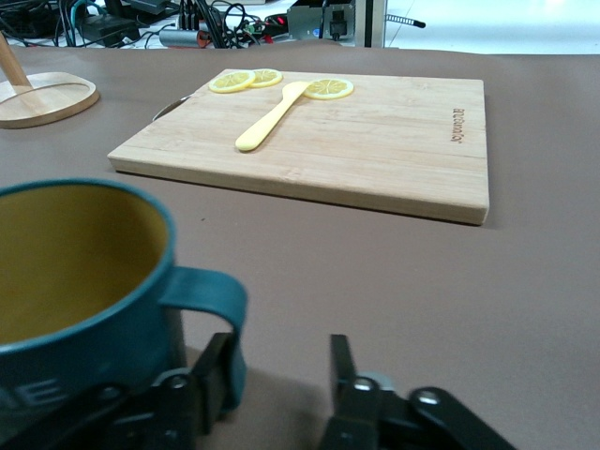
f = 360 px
What depth does the camera see point <286, 231> at?
(A) 12.3 centimeters
(B) 26.4 centimeters
(C) 5.7 centimeters
(D) 2.6 centimeters

(B)

Point <26, 262> is it farther from camera than point <252, 175>?
(A) No
(B) Yes

(A)

what is distance of point <488, 76> to the camera
(A) 45.4 centimeters
(B) 90.3 centimeters

(A)

Point <147, 227> or point <64, 390>, which one's closer?
(A) point <64, 390>
(B) point <147, 227>

(A)

What depth would a depth sensor at the camera report for point <358, 367>?
(A) 29.7 centimeters
(B) 11.1 centimeters
(C) 18.2 centimeters

(C)

Tell me how far it is between point <286, 231> and point <358, 367>.
(A) 11.4 centimeters
(B) 16.7 centimeters
(C) 7.8 centimeters
(D) 24.5 centimeters

(A)

